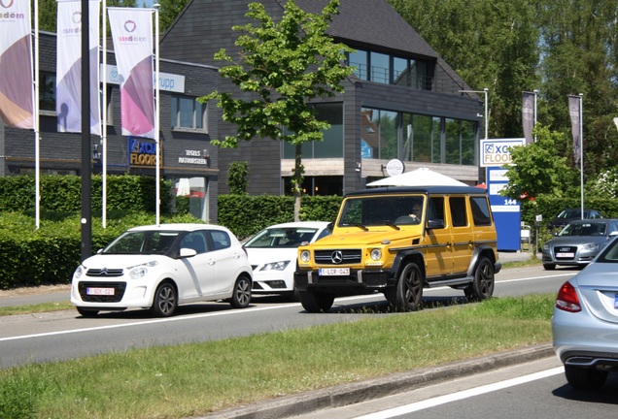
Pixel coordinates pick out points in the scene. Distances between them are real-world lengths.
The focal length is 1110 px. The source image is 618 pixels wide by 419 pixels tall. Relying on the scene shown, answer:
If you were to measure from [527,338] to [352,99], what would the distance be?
136ft

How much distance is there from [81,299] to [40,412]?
10.5m

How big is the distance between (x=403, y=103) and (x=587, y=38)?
25.6m

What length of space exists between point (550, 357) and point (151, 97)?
838 inches

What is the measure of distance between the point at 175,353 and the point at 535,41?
64574 millimetres

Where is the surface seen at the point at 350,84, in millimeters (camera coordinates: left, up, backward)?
(-1992, 6023, -53625)

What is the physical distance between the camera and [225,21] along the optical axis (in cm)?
5791

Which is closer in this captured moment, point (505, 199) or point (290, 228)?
point (290, 228)

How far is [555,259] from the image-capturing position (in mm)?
32438

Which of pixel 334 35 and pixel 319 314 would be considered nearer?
pixel 319 314

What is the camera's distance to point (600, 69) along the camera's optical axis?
7719 cm

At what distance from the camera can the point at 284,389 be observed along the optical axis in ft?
30.2

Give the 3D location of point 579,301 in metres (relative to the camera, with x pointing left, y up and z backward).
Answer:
(-2.27, -0.77, -9.34)

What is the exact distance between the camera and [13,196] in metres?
35.2

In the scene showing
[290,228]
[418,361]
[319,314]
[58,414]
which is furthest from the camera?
[290,228]

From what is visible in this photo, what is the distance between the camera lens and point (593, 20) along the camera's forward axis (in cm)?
7775

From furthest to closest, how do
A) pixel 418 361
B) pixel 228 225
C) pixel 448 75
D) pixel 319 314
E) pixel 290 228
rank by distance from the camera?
pixel 448 75, pixel 228 225, pixel 290 228, pixel 319 314, pixel 418 361

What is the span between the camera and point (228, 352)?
11.6 metres

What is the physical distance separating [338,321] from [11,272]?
10208 millimetres

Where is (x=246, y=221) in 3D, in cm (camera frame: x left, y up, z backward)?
(276, -54, -4897)

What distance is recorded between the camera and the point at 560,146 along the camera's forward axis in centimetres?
7825

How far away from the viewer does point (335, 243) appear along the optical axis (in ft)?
58.6

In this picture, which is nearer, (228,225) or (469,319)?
(469,319)
